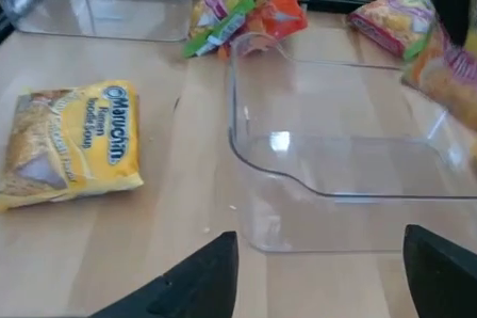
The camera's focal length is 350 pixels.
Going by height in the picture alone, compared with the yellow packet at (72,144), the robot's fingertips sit lower.
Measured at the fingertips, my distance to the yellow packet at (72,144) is 257 millimetres.
